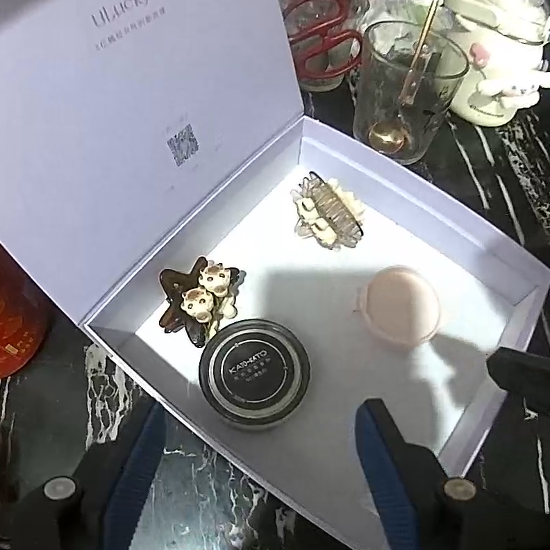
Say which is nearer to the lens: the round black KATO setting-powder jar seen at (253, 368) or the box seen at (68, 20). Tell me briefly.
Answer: The box is closer.
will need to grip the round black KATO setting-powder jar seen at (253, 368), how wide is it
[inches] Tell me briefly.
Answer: Something like 2.5 inches.
